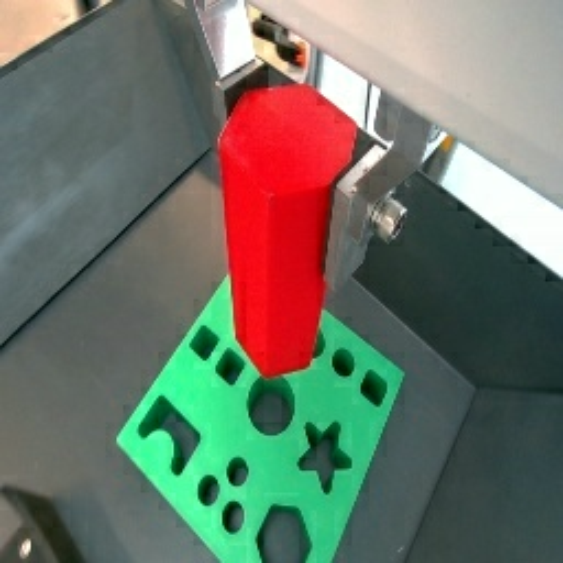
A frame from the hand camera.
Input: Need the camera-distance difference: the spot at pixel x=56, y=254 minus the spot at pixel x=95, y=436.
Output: 6.6 centimeters
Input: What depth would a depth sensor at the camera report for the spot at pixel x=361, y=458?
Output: 35.8 centimeters
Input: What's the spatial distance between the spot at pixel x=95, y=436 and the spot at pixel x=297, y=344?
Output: 34.6 centimeters
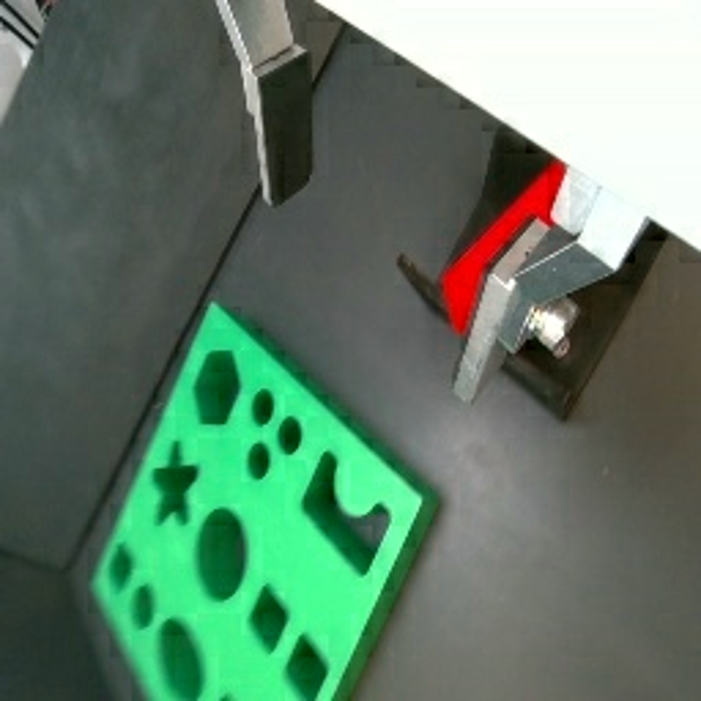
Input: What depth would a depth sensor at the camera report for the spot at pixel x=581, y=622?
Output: 26.8 centimeters
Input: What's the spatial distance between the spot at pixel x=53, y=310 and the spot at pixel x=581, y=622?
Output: 49.3 centimeters
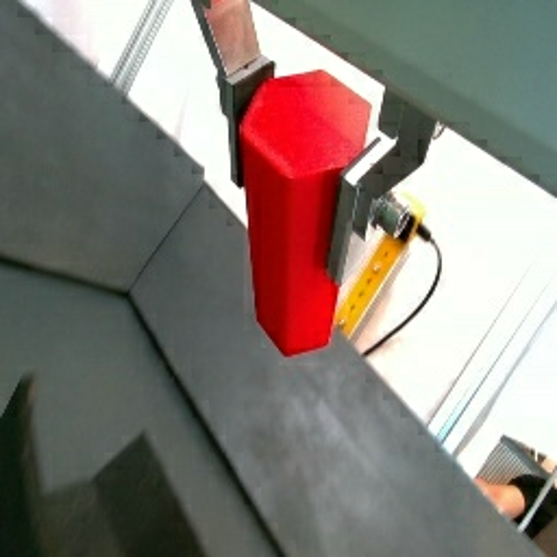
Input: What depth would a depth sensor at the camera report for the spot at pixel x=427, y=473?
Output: 37.3 centimeters
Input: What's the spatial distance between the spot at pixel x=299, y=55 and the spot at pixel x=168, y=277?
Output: 47.3 centimeters
